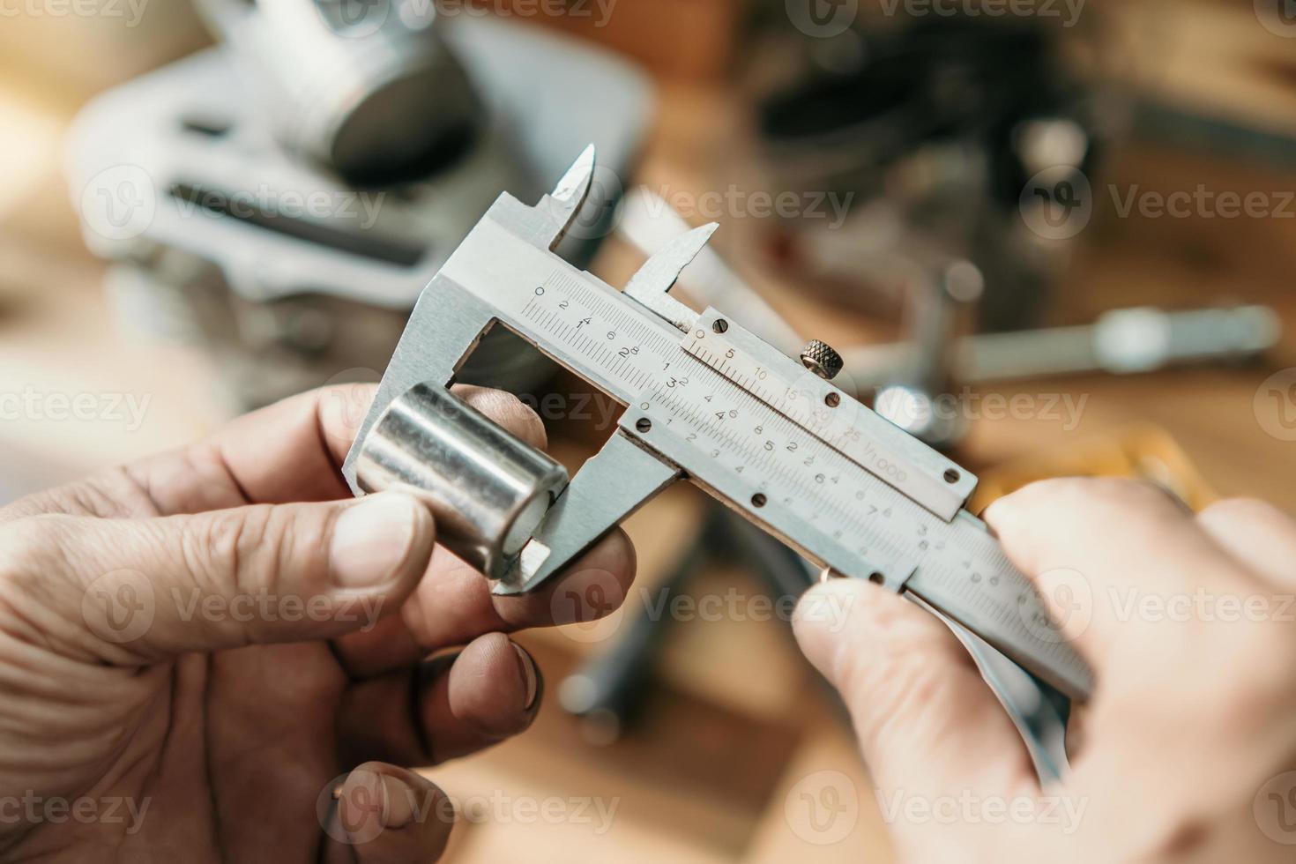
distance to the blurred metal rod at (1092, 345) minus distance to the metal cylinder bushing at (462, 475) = 17 cm
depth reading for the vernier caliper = 26 cm
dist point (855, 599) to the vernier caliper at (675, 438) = 5 cm
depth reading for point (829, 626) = 25 cm
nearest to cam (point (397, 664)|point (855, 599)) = Point (855, 599)
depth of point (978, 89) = 40 cm
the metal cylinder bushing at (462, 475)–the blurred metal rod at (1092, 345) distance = 25 cm
